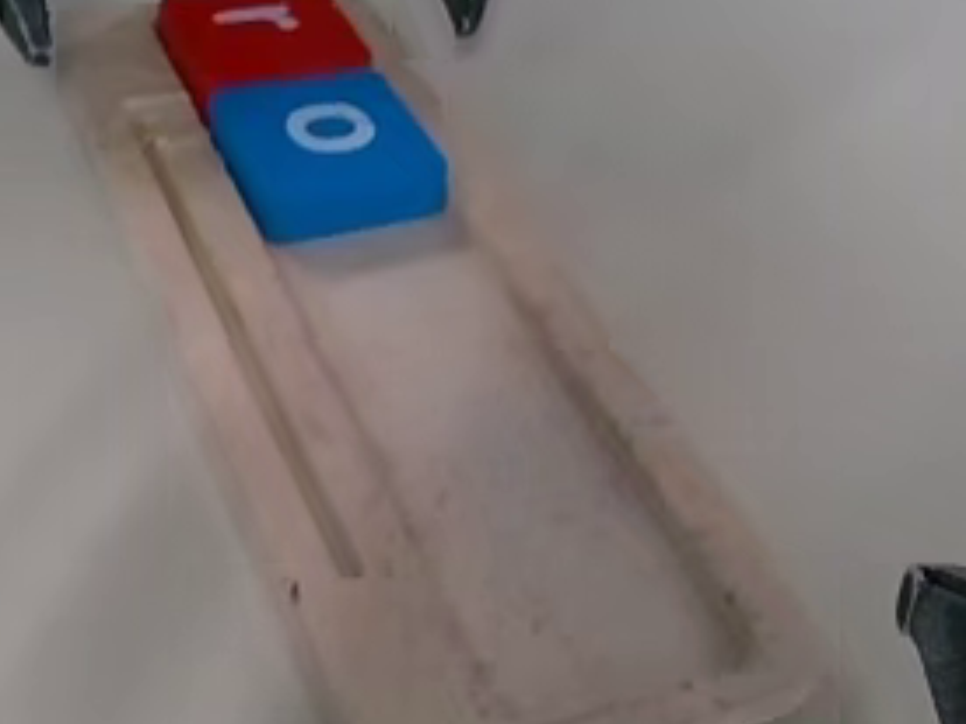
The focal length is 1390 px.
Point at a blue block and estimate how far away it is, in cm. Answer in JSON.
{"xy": [327, 155], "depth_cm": 24.6}
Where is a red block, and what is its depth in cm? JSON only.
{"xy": [257, 33], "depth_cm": 27.1}
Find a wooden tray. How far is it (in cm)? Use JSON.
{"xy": [537, 610], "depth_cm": 18.6}
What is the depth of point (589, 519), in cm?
19.8
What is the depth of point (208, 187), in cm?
25.0
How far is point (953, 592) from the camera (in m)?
0.100
